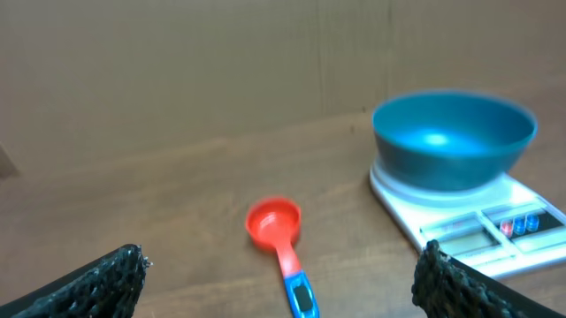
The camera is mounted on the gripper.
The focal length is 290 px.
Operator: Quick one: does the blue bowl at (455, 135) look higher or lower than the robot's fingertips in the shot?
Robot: higher
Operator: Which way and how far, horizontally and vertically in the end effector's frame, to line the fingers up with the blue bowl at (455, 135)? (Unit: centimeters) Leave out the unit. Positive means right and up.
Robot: [+24, -7]
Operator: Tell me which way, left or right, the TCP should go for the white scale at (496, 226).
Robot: right
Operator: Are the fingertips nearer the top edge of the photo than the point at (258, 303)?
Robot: yes
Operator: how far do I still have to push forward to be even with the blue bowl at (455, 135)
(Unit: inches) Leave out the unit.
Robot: 12
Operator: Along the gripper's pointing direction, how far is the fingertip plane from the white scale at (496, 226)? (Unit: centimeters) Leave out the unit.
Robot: 16
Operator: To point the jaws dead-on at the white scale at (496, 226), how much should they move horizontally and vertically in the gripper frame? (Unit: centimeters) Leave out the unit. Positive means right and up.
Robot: [+22, -12]
